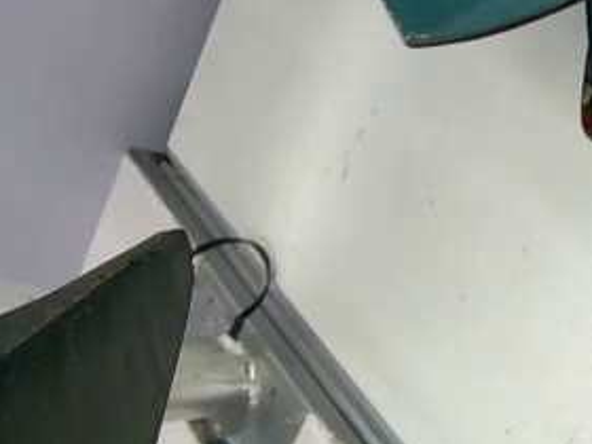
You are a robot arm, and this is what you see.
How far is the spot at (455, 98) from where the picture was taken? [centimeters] About 54 centimeters.
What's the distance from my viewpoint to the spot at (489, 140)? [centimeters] About 51 centimeters.
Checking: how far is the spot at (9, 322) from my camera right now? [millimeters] About 112 millimeters.
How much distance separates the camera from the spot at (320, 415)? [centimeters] About 62 centimeters.
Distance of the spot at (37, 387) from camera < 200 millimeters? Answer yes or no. Yes.
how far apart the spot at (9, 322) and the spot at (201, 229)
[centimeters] About 67 centimeters.
